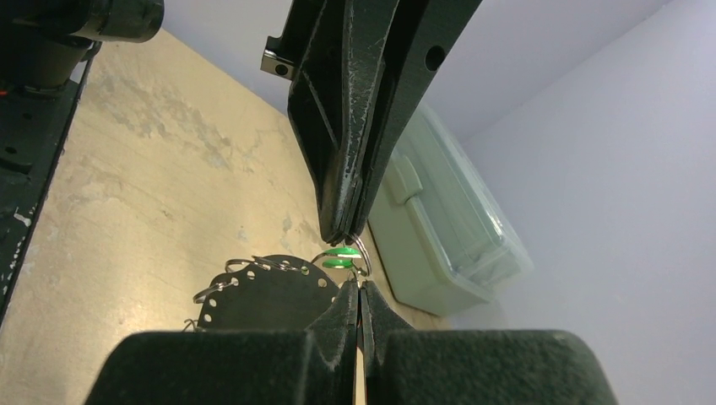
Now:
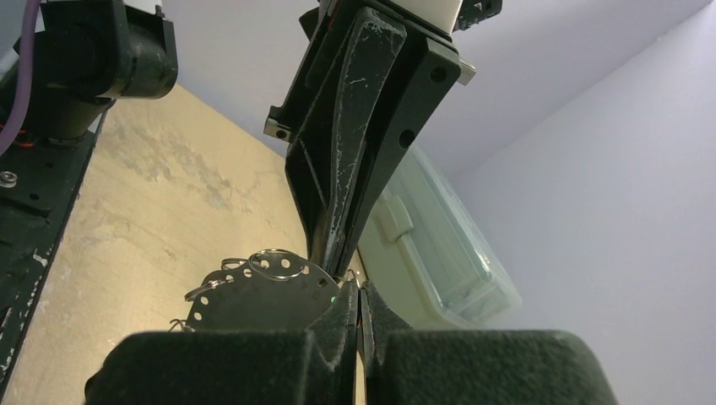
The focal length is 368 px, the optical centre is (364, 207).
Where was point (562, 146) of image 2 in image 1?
[581, 104]
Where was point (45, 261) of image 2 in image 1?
[28, 221]
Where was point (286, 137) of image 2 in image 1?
[288, 74]
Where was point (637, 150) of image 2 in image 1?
[662, 108]
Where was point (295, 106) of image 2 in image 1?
[296, 31]
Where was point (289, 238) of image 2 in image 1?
[294, 200]
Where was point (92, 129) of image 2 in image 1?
[75, 78]
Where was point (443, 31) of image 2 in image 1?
moved
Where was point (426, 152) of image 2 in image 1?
[436, 110]
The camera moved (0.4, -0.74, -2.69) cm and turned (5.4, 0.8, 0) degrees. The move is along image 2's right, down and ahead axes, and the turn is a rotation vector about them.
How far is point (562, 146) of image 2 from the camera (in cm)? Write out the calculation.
Match in image 1: (581, 104)
Lens distortion: small
With the camera's turn undone = (581, 104) rotated by (-5.4, -0.8, 0) degrees = (570, 141)
Disparity in x = 570 - 562 = 8 px, too small to triangulate
Estimated depth ≈ 87.5 cm
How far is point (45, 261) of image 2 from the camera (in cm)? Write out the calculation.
Match in image 1: (28, 221)
Lens distortion: small
With the camera's turn undone = (28, 221) rotated by (-5.4, -0.8, 0) degrees = (16, 256)
Disparity in x = 16 - 45 = -29 px
Pixels from centre = 16 - 364 = -348 px
Depth = (focal length × move right - pixels from centre × move ahead) / disparity = (368 × 0.4 - (-348) × (-2.69)) / (-29) = (147.2 - 936.12) / (-29) = -788.92 / (-29) = 27.2 cm
